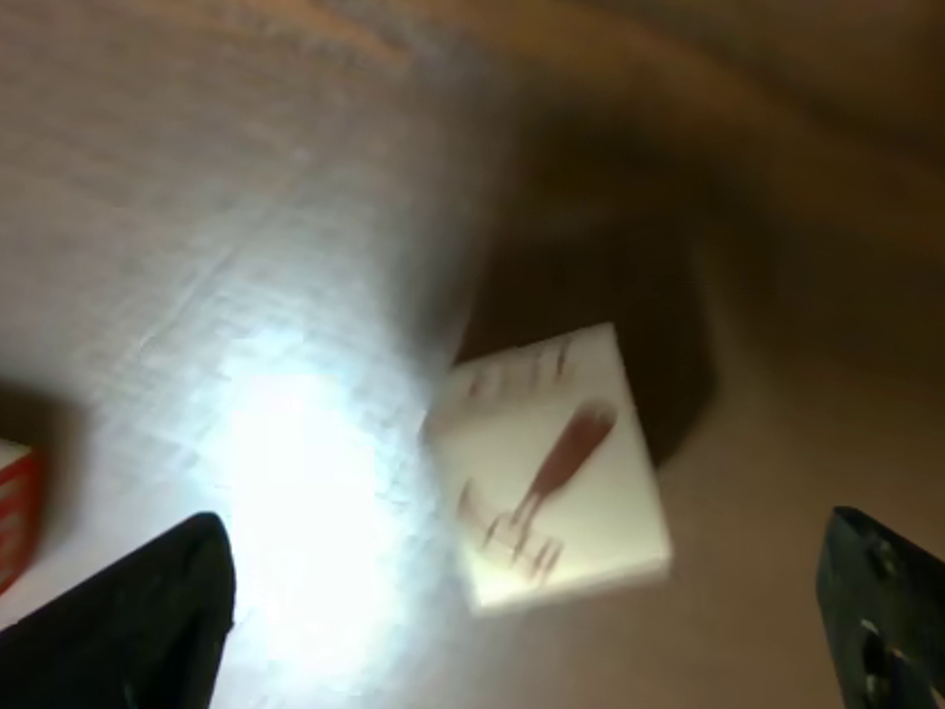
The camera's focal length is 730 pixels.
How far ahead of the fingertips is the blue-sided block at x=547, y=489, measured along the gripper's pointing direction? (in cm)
1.0 centimeters
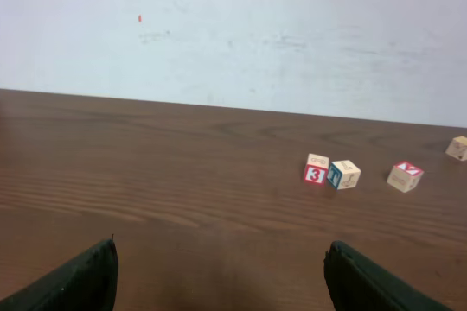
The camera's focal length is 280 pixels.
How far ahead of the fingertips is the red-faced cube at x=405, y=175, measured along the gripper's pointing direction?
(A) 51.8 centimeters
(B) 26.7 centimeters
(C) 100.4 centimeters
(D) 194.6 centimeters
(B) 26.7 centimeters
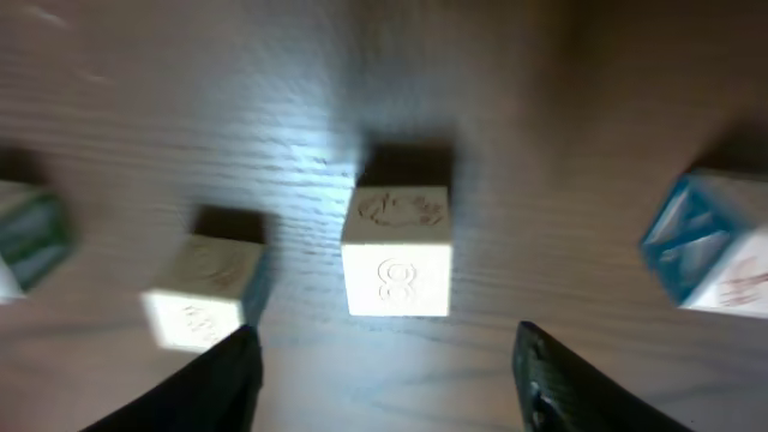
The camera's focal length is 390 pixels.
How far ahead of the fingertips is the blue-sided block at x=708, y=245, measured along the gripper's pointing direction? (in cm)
2.1 centimeters
